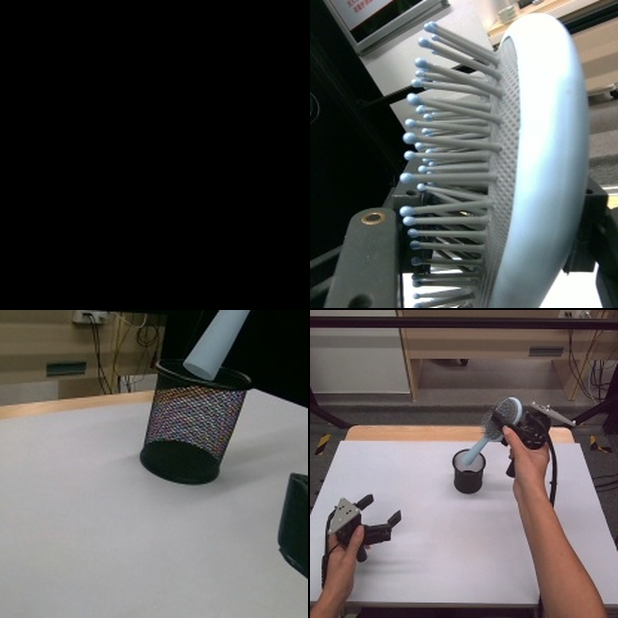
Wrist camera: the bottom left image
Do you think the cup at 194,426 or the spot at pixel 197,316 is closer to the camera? the cup at 194,426
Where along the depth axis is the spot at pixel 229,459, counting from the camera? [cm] roughly 39 cm
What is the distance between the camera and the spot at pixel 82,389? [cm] roughly 180 cm
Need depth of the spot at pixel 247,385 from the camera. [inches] roughly 12 in
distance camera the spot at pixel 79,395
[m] roughly 1.85 m
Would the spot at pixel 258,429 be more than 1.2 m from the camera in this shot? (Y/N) N
